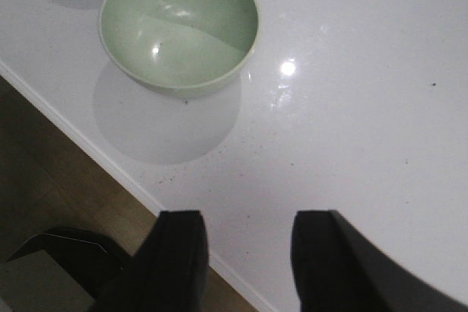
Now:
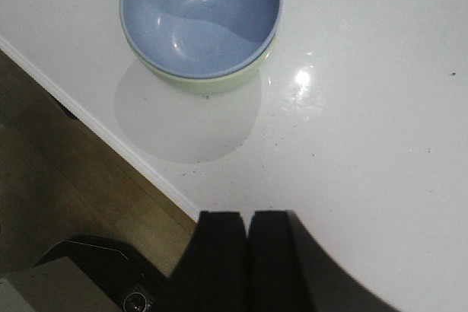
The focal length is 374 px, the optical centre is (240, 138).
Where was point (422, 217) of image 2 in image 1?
[398, 228]
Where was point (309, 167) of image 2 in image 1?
[287, 175]
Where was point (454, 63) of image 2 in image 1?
[435, 72]
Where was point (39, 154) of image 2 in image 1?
[16, 144]
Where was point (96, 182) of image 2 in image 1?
[75, 173]
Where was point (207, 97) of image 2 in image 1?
[185, 102]
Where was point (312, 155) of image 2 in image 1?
[291, 164]
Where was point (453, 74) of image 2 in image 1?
[434, 84]
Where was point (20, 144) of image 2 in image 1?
out of view
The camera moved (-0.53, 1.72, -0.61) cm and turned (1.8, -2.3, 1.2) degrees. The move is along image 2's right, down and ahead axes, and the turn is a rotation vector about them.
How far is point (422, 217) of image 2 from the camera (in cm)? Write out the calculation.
Match in image 1: (398, 228)
Lens distortion: small
With the camera's turn undone = (398, 228) rotated by (-1.8, 2.3, -1.2) degrees = (419, 239)
Disparity in y = 239 - 217 = 22 px
Pixels from centre = 239 - 138 = 101 px
Depth = (focal length * move down - pixels from centre * move ahead) / disparity = (374 * 1.72 - 101 * (-0.61)) / 22 = (643.28 - (-61.61)) / 22 = 704.89 / 22 = 32.0 cm
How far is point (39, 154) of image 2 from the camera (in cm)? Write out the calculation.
Match in image 1: (16, 144)
Lens distortion: small
With the camera's turn undone = (16, 144) rotated by (-1.8, 2.3, -1.2) degrees = (36, 160)
Disparity in y = 160 - 154 = 6 px, too small to triangulate
Estimated depth ≈ 112.9 cm
